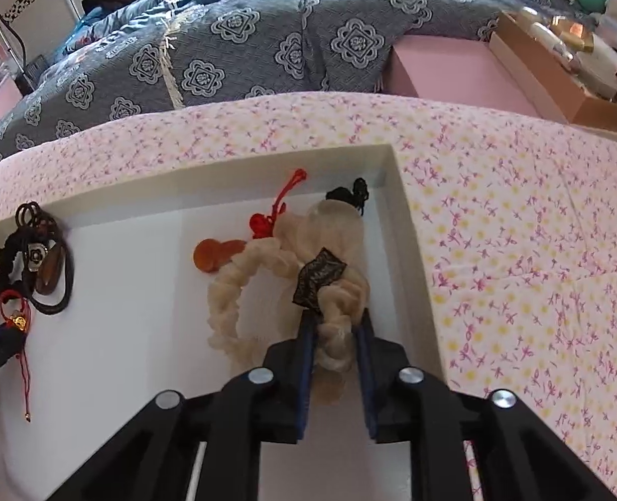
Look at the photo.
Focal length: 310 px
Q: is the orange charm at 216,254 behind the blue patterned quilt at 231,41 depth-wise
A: No.
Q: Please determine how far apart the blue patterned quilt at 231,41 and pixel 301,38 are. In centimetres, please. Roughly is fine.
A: Approximately 11 cm.
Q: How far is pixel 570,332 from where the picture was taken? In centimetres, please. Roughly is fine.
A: Approximately 11 cm.
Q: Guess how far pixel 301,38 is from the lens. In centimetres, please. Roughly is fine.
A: Approximately 41 cm.
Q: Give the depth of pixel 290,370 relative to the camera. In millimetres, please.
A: Approximately 83 mm.
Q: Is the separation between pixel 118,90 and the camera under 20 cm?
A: No.
